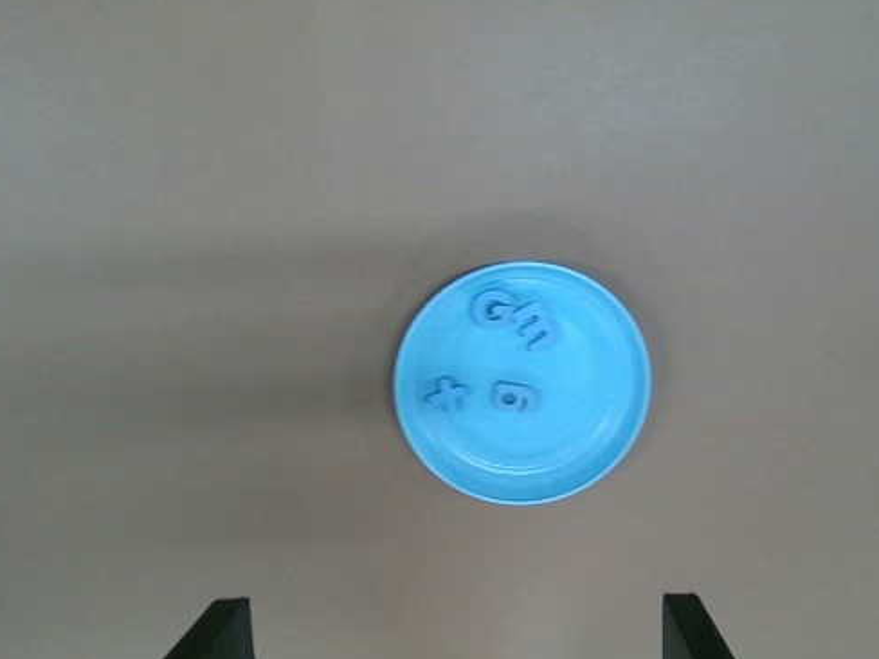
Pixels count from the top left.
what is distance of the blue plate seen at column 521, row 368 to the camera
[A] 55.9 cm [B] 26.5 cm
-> [A] 55.9 cm
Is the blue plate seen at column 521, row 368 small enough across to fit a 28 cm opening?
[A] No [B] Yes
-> [B] Yes
